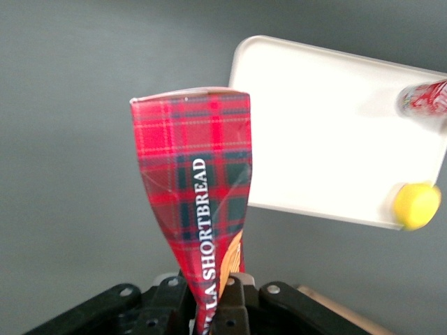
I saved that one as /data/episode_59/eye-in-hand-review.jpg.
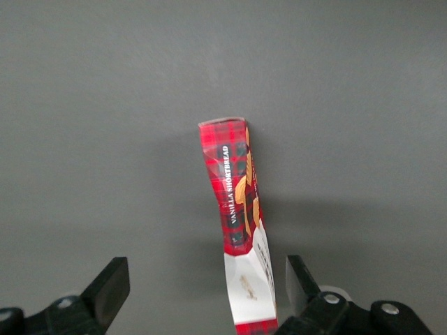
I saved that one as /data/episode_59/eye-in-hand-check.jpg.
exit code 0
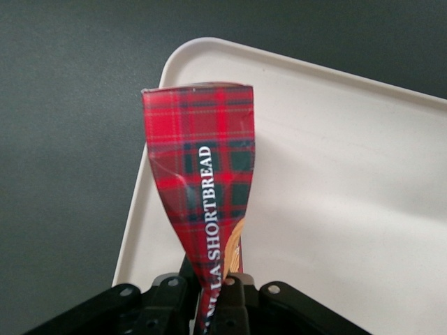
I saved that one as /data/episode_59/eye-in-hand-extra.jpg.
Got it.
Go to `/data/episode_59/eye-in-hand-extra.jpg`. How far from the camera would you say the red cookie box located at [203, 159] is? 90 mm.
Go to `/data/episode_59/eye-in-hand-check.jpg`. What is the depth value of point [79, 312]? 97 mm.
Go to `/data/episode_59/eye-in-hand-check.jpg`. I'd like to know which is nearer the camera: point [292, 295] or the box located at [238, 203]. Point [292, 295].
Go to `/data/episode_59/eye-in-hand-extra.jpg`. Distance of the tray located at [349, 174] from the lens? 216 mm.
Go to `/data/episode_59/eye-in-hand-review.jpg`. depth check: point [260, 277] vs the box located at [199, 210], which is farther Point [260, 277].
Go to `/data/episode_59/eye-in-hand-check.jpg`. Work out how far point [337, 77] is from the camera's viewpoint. 321 mm.
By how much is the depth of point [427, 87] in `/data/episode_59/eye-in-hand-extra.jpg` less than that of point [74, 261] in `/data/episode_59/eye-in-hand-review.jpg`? 251 mm.
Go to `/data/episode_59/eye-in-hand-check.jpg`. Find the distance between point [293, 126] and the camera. 331 mm.
